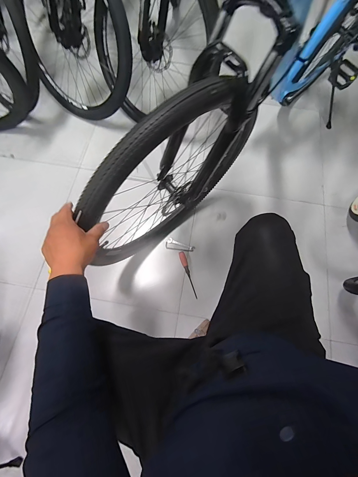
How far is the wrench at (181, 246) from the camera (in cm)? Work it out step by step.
Edges: (165, 241), (192, 251)
True span parallel to the image plane ≈ 12.9 cm
Apparent span = sqrt((192 - 165)^2 + (251 - 241)^2) = 29 px
Focal length ≈ 240 px
Distance from the camera = focal length * true span / apparent span = 240 * 12.9 / 29 = 106.8 cm
